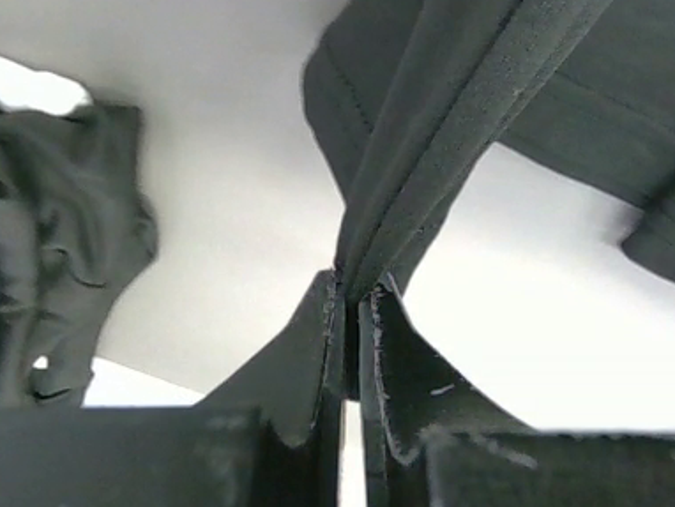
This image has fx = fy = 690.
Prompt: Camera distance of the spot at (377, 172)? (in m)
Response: About 0.123 metres.

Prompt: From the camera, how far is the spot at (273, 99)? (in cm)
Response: About 21.1 centimetres.

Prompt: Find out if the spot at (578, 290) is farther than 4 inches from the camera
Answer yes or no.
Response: Yes.

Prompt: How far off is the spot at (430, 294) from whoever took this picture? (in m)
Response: About 0.257 metres.

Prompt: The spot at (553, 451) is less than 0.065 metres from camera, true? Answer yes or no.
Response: Yes.

